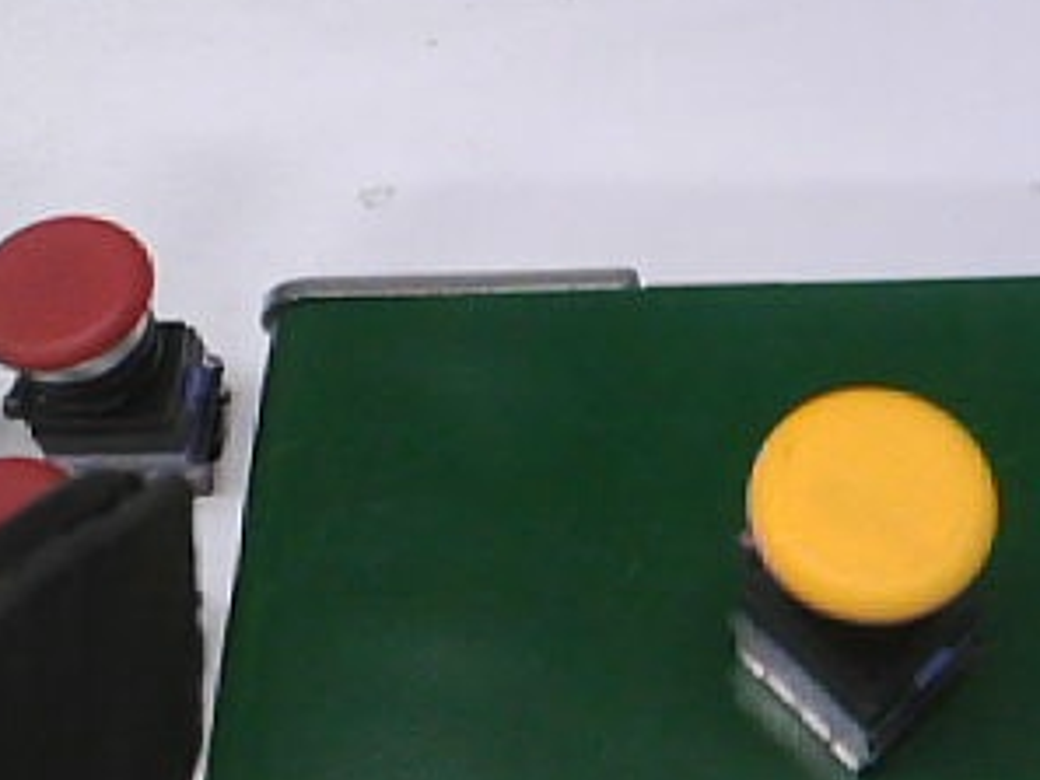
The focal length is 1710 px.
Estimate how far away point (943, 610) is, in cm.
29.7
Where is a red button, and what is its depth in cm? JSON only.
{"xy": [61, 292], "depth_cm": 35.6}
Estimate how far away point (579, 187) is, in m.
0.464
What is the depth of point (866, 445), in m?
0.282
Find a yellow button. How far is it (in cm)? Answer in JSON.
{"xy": [870, 484], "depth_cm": 27.8}
